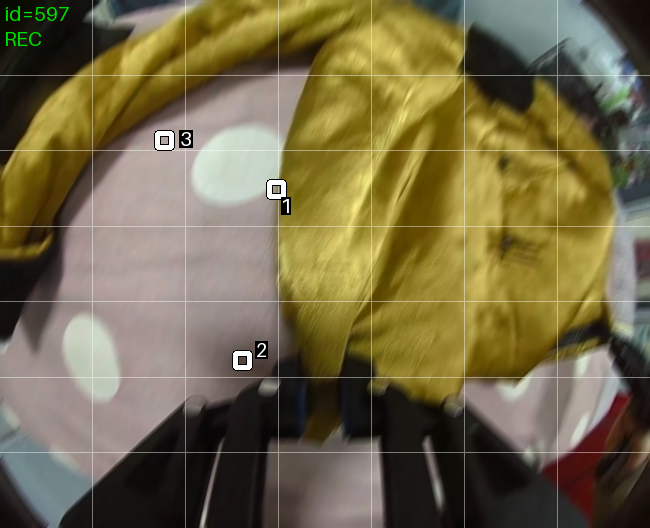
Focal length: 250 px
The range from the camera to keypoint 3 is 15 cm.
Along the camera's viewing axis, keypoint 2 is 15 cm out.
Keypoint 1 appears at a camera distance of 17 cm.
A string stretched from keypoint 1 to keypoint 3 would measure 11 cm.
